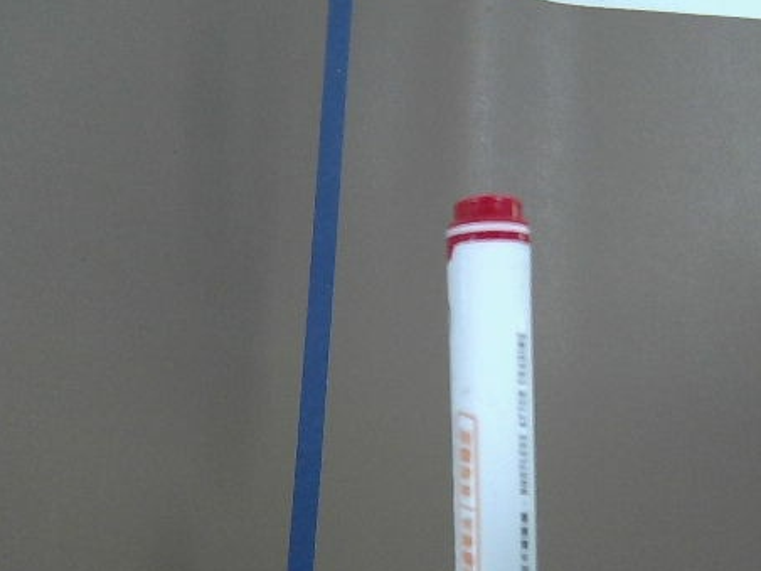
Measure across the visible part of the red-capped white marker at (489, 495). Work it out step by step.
True size ≈ 1.4 cm
Edge pixels: (453, 496), (534, 494)
Size in pixels = sqrt((534 - 453)^2 + (496 - 494)^2) = 81 px
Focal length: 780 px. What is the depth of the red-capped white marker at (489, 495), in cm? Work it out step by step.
Distance from the camera = focal length * true size / size in pixels = 780 * 1.4 / 81 = 13.5 cm
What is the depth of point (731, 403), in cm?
34.5
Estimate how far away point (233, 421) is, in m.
0.33
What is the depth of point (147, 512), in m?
0.32
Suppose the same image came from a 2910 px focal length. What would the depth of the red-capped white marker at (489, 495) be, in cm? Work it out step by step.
Distance from the camera = focal length * true size / size in pixels = 2910 * 1.4 / 81 = 50.3 cm
